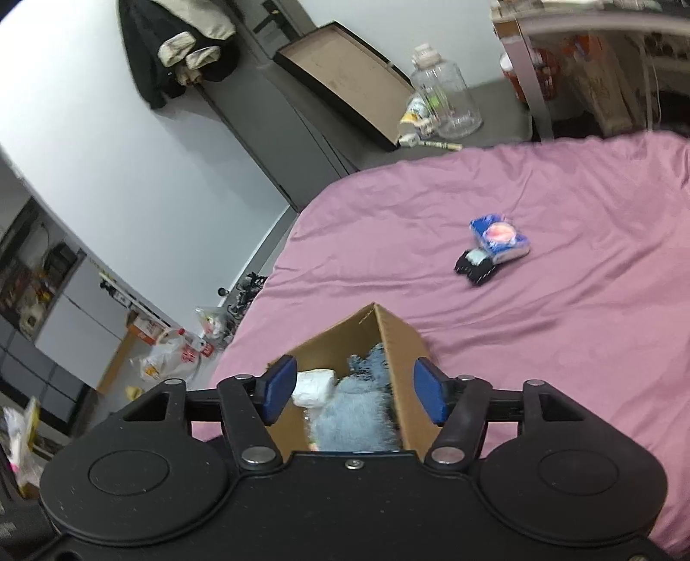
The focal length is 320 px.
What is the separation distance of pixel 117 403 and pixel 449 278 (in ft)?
7.39

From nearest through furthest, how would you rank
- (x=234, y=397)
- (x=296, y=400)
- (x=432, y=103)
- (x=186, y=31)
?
(x=234, y=397) → (x=296, y=400) → (x=432, y=103) → (x=186, y=31)

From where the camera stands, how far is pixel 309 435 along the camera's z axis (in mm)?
318

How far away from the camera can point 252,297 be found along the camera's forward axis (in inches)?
51.87

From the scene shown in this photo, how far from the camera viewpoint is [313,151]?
136.4 centimetres

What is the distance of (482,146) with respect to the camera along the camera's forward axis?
56.9 centimetres

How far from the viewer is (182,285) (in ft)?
4.28

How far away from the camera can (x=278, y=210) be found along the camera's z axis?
170.2 cm

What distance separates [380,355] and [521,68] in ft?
1.76

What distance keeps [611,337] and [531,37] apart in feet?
2.68

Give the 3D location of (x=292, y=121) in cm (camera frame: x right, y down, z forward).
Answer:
(-26.7, -70.7, 125.3)

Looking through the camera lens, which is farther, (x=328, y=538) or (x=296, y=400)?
(x=296, y=400)

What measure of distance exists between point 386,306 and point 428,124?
0.52 meters

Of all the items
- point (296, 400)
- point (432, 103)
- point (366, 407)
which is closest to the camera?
point (366, 407)

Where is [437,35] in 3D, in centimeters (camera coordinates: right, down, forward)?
(24.9, -73.8, 72.0)

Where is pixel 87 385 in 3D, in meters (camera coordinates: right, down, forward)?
(-2.163, 0.819, 1.853)

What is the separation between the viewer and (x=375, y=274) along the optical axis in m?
0.46

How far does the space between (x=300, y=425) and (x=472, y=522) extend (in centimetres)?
31.2

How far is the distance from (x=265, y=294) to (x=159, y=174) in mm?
1034

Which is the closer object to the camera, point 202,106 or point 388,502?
point 388,502

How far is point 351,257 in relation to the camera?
20.12 inches

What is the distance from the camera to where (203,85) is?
121.7 centimetres

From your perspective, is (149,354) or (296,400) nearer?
(296,400)
